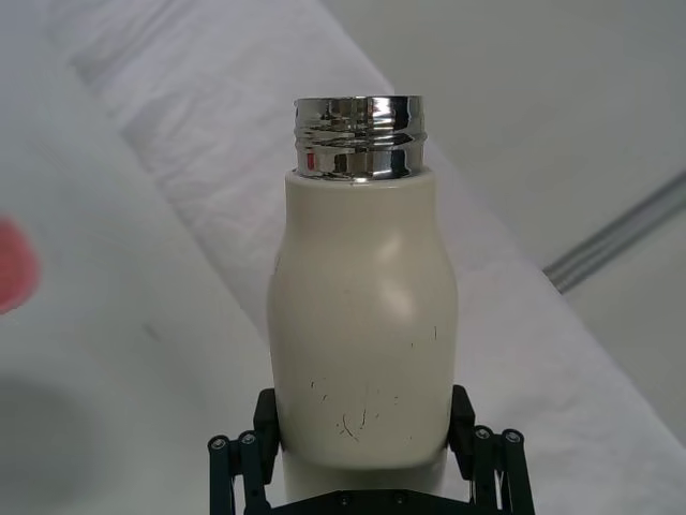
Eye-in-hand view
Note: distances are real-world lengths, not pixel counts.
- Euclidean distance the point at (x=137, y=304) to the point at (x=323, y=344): 29 cm
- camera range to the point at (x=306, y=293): 13 cm
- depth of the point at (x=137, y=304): 36 cm
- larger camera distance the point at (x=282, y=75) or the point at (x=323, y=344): the point at (x=282, y=75)
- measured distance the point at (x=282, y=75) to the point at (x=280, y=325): 50 cm
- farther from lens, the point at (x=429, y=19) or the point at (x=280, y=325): the point at (x=429, y=19)
